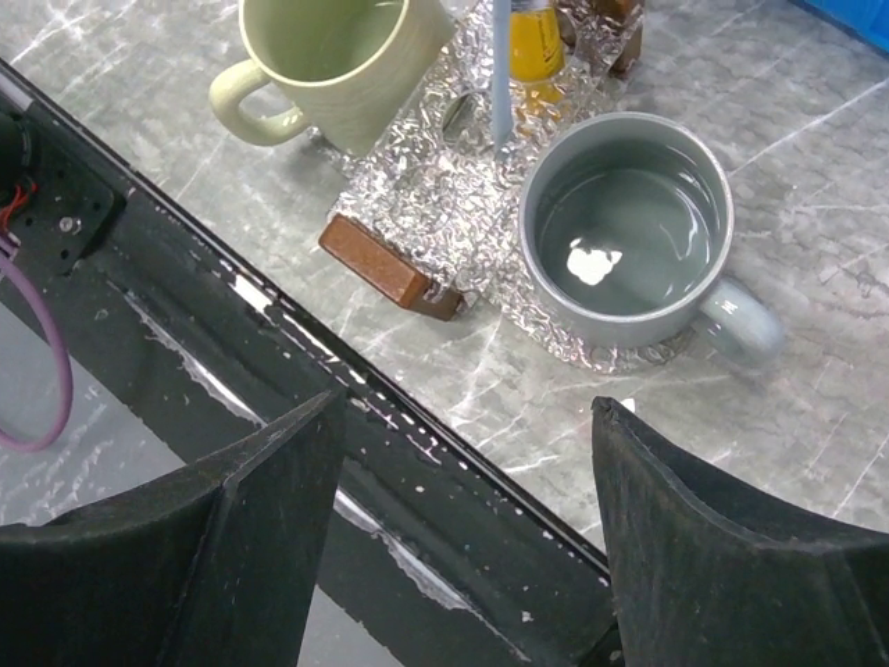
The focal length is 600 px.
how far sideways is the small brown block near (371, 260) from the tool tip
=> 2 inches left
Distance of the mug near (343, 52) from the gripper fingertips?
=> 12 inches
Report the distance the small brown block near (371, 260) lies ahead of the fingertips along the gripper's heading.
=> 5 inches
